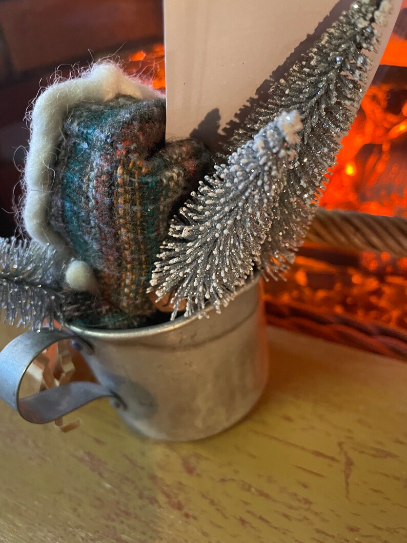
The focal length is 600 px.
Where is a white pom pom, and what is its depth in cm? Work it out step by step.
Pixel: (81, 276)
Edge pixels: (68, 264), (96, 292)
Span in pixels = √((96 − 68)² + (292 − 264)²) = 40 px
Real span ≈ 1.3 cm
Distance from the camera = focal length × real span ÷ span in pixels = 600 × 1.3 ÷ 40 = 19.5 cm
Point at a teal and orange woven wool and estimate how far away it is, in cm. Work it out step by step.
Pixel: (120, 193)
Edge pixels: (114, 326), (123, 97)
Span in pixels = √((123 − 114)² + (326 − 97)²) = 229 px
Real span ≈ 6.8 cm
Distance from the camera = focal length × real span ÷ span in pixels = 600 × 6.8 ÷ 229 = 17.8 cm
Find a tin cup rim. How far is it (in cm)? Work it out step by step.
Pixel: (155, 327)
Edge pixels: (72, 330), (257, 282)
Span in pixels = √((257 − 72)² + (330 − 282)²) = 191 px
Real span ≈ 6.2 cm
Distance from the camera = focal length × real span ÷ span in pixels = 600 × 6.2 ÷ 191 = 19.5 cm
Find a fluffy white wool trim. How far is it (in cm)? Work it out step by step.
Pixel: (50, 134)
Edge pixels: (24, 223), (104, 62)
Span in pixels = √((104 − 24)² + (223 − 62)²) = 180 px
Real span ≈ 5.5 cm
Distance from the camera = focal length × real span ÷ span in pixels = 600 × 5.5 ÷ 180 = 18.3 cm
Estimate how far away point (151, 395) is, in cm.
21.9
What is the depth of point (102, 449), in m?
0.24
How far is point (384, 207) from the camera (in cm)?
25.8
